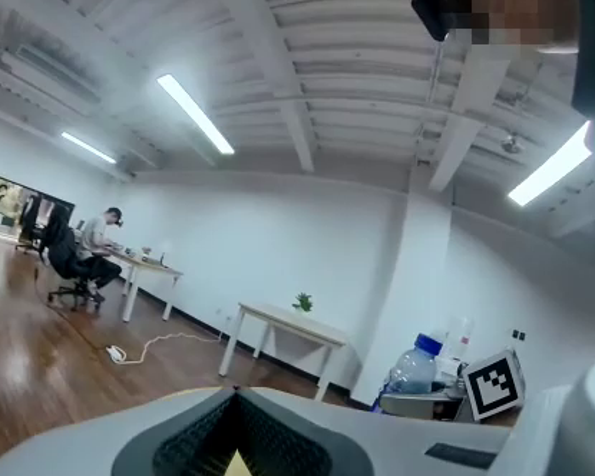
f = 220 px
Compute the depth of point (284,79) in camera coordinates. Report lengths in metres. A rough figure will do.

1.87 metres

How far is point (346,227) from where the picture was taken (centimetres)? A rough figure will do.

305 centimetres

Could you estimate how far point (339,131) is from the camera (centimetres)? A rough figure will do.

281 centimetres

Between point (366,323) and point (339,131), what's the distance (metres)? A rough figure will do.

2.45 metres

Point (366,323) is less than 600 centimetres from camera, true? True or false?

True

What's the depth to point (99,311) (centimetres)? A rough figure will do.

195 centimetres

